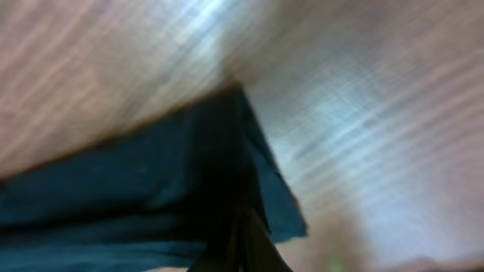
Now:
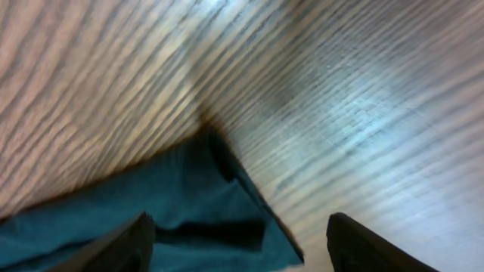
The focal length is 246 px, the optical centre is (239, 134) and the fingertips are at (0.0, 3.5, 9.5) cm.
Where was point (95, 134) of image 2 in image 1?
[118, 88]
